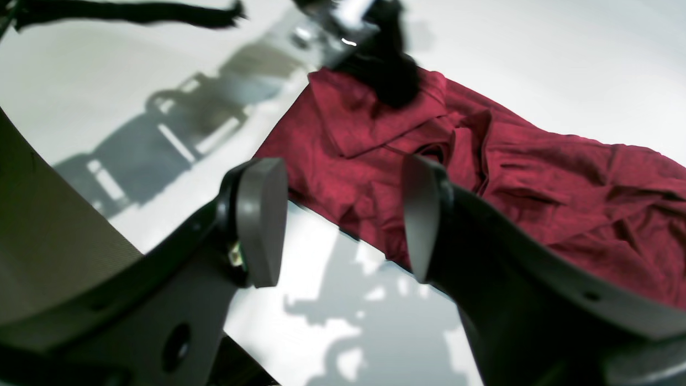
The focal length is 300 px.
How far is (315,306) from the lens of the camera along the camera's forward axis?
0.285 metres

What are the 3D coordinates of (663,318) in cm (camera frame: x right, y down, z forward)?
(4.9, 1.9, 4.6)

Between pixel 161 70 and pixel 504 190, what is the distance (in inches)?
16.42

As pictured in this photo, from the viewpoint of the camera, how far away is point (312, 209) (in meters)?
0.312

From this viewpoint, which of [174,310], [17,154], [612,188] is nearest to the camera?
[174,310]

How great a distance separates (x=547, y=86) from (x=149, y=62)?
0.478 metres

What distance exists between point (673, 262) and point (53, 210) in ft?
5.621

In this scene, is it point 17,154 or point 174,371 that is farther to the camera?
point 17,154

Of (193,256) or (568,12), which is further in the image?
(568,12)

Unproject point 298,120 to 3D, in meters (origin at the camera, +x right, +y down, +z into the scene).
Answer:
(-0.049, -0.080, 0.334)

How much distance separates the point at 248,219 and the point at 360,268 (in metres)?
0.226

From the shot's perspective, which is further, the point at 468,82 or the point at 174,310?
the point at 468,82

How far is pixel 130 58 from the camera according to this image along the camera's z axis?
379 millimetres

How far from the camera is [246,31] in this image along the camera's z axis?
38.6 centimetres

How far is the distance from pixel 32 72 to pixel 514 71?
1.953ft

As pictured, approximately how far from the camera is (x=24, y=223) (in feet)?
3.820

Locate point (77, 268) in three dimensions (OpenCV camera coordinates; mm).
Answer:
(-989, 282, 1106)

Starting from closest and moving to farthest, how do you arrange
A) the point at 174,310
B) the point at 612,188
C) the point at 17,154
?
1. the point at 174,310
2. the point at 612,188
3. the point at 17,154

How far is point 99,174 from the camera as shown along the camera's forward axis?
33.3cm

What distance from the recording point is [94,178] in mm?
331

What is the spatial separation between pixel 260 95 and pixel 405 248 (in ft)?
0.790

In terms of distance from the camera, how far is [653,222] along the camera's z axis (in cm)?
29.8

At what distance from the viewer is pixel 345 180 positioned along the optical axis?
310 mm
